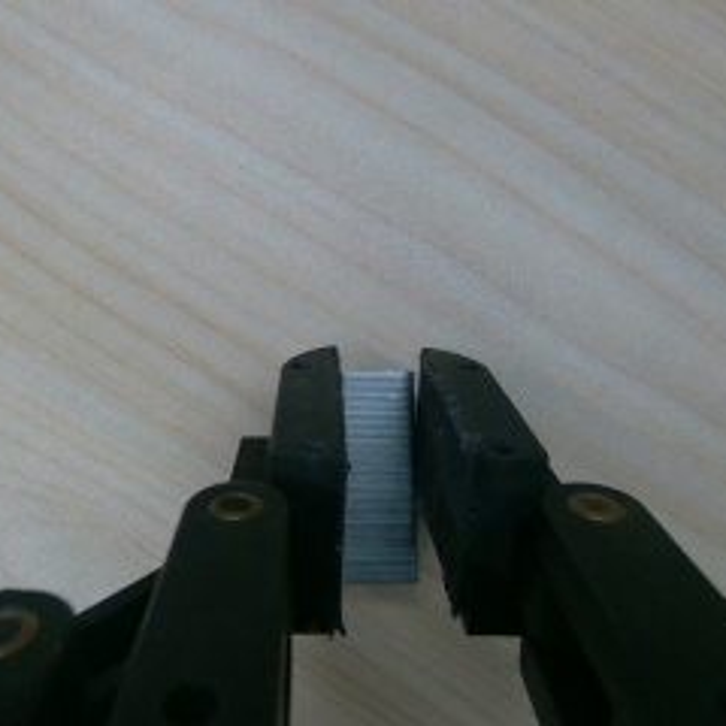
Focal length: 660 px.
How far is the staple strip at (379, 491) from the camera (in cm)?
8.8
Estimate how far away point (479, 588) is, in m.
0.075
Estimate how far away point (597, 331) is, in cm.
12.0
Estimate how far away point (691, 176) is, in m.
0.124
